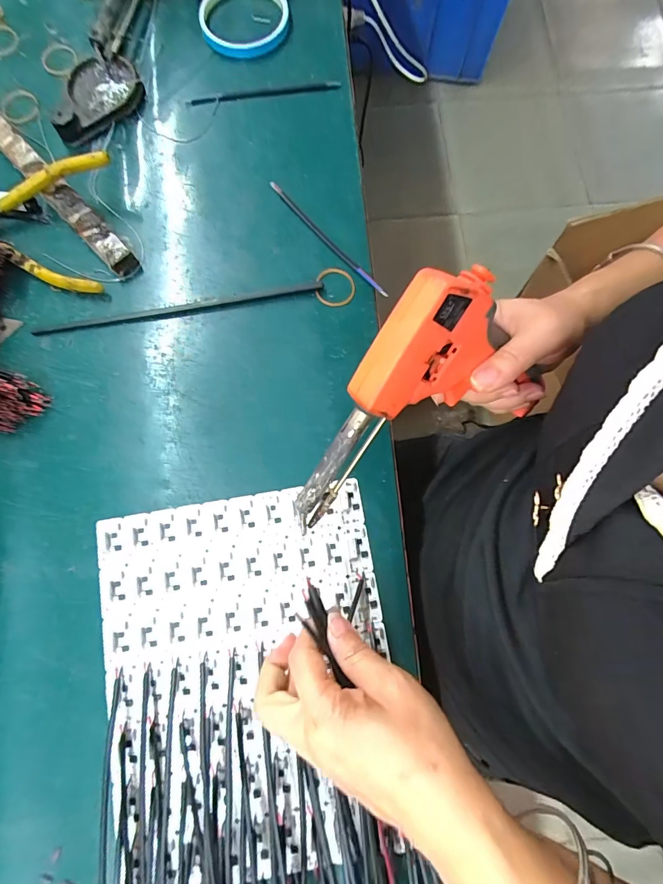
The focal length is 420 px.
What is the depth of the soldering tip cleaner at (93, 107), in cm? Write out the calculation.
Opposite edges: (52, 124), (135, 69)
True size ≈ 8.9 cm
Size in the image = √((135 − 52)² + (124 − 69)²) = 100 px
Distance = focal length × true size / size in the image = 420 × 8.9 / 100 = 37.4 cm
